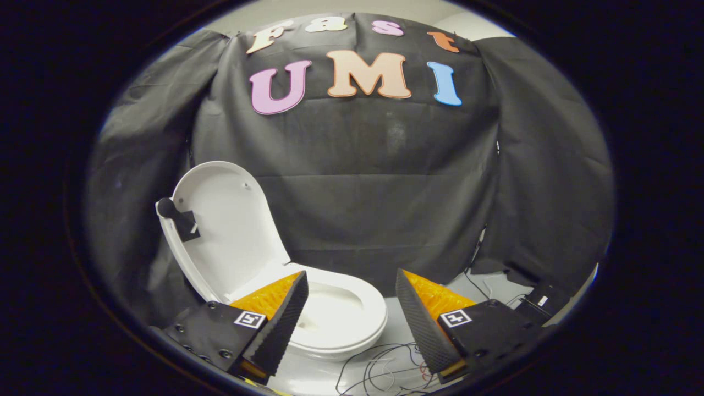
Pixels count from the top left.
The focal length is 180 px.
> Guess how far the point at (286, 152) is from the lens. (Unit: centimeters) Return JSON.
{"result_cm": 67.3}
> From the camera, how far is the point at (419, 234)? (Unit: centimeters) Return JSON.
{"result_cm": 81.6}
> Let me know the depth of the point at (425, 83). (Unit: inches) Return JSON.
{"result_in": 22.4}
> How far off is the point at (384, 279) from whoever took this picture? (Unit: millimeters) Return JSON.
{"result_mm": 862}
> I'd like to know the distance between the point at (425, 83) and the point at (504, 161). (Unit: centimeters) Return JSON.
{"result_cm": 66.3}
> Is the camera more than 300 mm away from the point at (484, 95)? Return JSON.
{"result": true}
